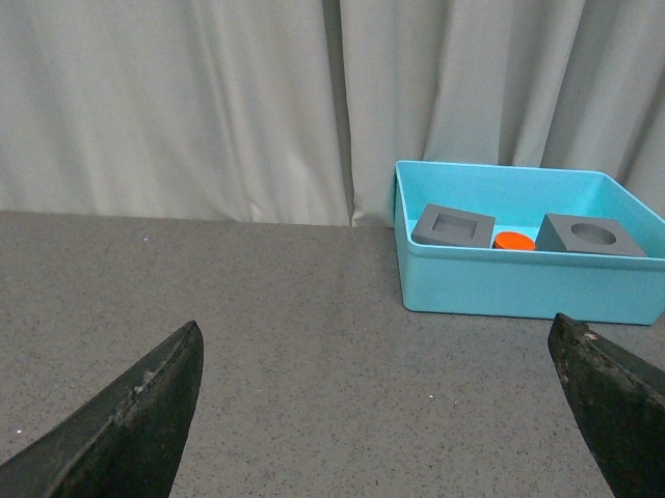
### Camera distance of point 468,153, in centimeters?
Estimated at 61.4 cm.

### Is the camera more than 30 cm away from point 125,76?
yep

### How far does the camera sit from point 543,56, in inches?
I'd say 21.0 in.

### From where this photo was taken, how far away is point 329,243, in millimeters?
635 mm.

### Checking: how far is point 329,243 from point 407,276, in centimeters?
It comes to 18.6 cm.

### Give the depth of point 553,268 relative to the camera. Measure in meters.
Around 0.446 m.

